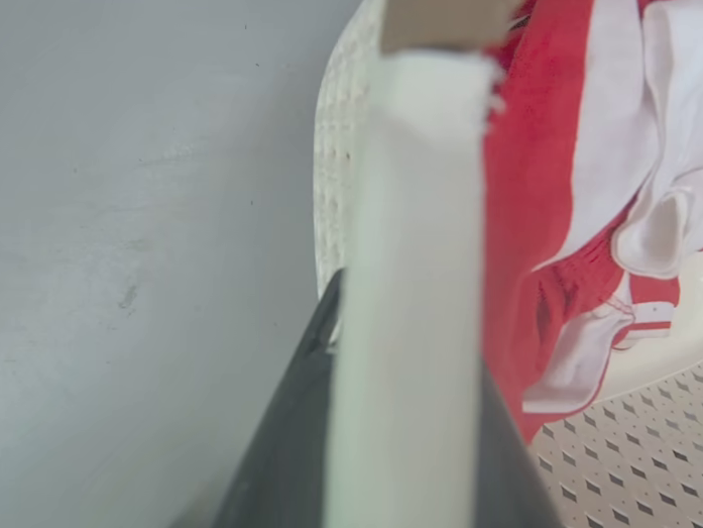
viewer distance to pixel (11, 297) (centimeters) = 38.6
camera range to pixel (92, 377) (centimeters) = 40.3
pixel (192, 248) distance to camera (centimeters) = 39.5
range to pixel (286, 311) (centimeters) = 41.4
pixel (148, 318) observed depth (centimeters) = 40.1
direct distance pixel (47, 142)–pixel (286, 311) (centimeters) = 21.6
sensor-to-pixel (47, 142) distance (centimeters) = 37.7
